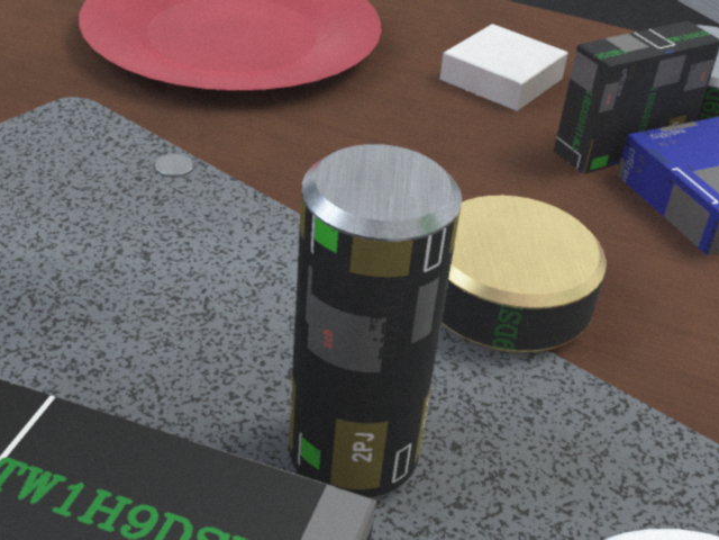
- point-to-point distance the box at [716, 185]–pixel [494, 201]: 130 millimeters
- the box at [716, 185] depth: 552 millimeters
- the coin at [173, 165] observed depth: 574 millimeters
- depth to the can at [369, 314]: 339 millimeters
